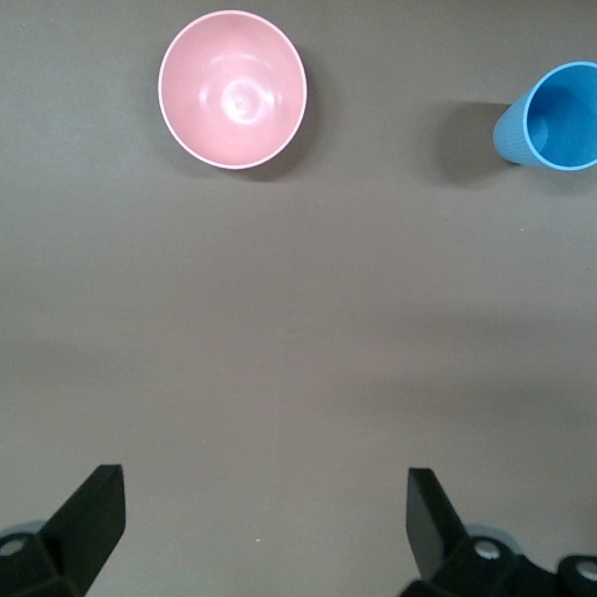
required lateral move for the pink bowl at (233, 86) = Left
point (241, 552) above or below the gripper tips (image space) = Below
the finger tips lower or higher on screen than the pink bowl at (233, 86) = Lower
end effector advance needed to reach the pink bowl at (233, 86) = 34.1 centimetres
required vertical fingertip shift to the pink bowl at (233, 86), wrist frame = Up: 23.4 centimetres
